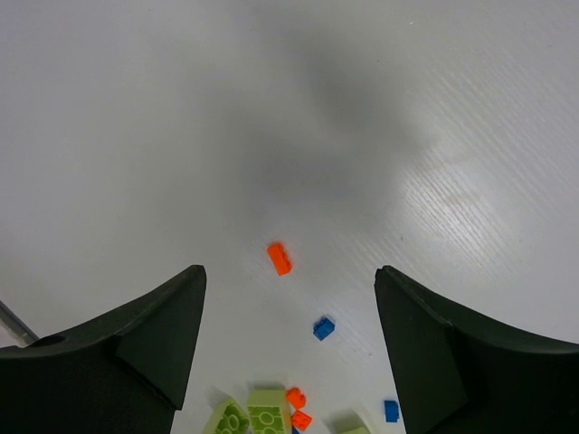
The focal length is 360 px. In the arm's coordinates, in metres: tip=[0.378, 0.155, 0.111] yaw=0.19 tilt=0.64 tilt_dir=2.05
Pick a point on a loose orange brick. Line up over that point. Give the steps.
Loose orange brick: at (279, 258)
Where the gripper would land: (326, 209)
Error right in the picture ≈ -0.036 m
Error up in the picture ≈ -0.040 m
Picture right, in the arm's axes = (cos(yaw), sin(yaw)) = (cos(0.19), sin(0.19)) = (0.982, 0.189)
Picture up, in the arm's axes = (-sin(yaw), cos(yaw)) = (-0.189, 0.982)
Move = error right · picture right + error up · picture up = -0.036 · (0.982, 0.189) + (-0.040) · (-0.189, 0.982) = (-0.028, -0.046) m
Goal = tip + move = (0.378, 0.155) + (-0.028, -0.046) = (0.350, 0.109) m
Length of the move = √((-0.028)² + (-0.046)²) = 0.054 m
Already lined up (within 0.02 m)? 0.054 ≥ 0.02, so no
